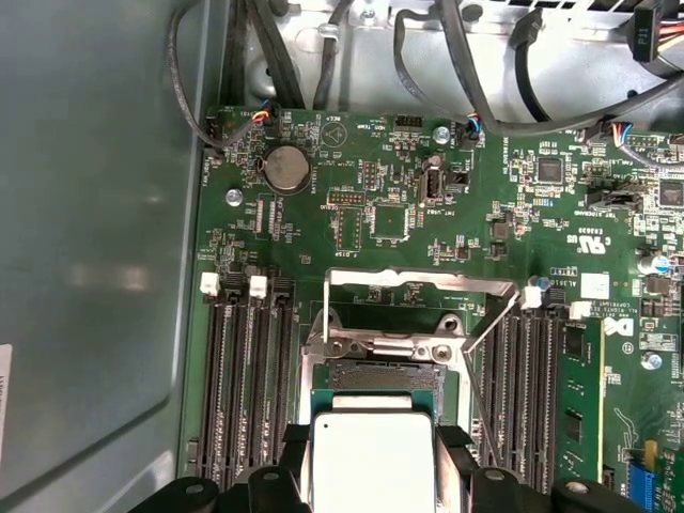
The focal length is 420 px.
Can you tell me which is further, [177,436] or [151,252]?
[177,436]

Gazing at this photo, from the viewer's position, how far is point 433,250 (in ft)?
0.64

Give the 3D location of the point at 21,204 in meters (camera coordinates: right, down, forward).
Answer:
(-0.070, -0.013, 0.091)

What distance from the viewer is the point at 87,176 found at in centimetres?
11.4

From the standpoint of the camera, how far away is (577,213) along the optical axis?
196mm

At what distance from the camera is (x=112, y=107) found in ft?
0.41

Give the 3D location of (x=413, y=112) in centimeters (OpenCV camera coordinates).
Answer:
(3.6, -7.6, 21.4)

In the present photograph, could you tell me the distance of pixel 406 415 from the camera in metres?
0.14

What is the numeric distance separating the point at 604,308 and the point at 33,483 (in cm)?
21.8

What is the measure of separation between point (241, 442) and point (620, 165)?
8.53 inches

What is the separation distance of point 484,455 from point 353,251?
108 mm

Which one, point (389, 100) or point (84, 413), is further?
point (389, 100)

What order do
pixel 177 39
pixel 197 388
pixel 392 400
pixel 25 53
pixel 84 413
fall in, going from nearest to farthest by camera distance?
1. pixel 25 53
2. pixel 84 413
3. pixel 392 400
4. pixel 177 39
5. pixel 197 388

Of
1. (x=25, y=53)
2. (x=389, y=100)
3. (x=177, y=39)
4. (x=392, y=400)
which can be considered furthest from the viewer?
(x=389, y=100)

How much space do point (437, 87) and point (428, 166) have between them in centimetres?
5.4

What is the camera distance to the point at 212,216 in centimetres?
19.5

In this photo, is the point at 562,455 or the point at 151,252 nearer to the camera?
the point at 151,252

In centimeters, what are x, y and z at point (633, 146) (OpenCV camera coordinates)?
(13.8, -5.5, 19.8)

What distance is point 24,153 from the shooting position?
91 millimetres

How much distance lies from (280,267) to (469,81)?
109mm

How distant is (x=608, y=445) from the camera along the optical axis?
0.19 meters

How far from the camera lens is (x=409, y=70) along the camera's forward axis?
0.22 meters

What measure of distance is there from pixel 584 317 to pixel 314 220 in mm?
122
